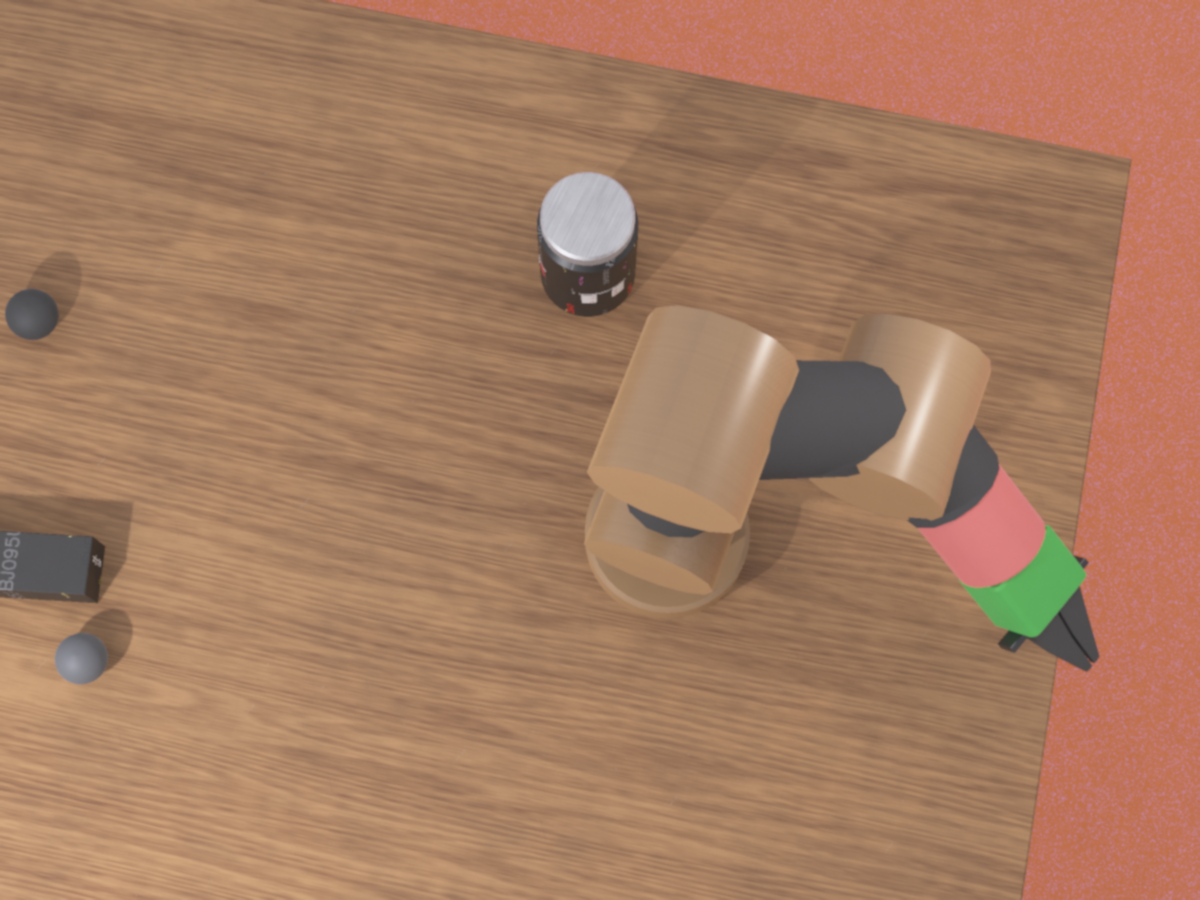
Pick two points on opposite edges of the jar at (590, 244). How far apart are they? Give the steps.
Physical size ≈ 7.7 cm
Edge pixels: (538, 244), (636, 244)
Size in pixels = 636 − 538 = 98 px
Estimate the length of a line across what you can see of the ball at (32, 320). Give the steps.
Physical size ≈ 4.1 cm
Edge pixels: (32, 289), (32, 339)
Size in pixels = 339 − 289 = 50 px
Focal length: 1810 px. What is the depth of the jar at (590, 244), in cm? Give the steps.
Distance = focal length × physical size / size in pixels = 1810 × 7.7 / 98 = 142.2 cm
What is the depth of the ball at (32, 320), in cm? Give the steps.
Distance = focal length × physical size / size in pixels = 1810 × 4.1 / 50 = 148.4 cm
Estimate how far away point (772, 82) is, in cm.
258.0
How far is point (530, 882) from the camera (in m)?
1.406
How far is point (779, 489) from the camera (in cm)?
148.8
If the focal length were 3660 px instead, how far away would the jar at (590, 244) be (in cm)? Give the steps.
Distance = focal length × physical size / size in pixels = 3660 × 7.7 / 98 = 287.6 cm
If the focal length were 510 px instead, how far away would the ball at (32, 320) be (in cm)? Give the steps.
Distance = focal length × physical size / size in pixels = 510 × 4.1 / 50 = 41.8 cm
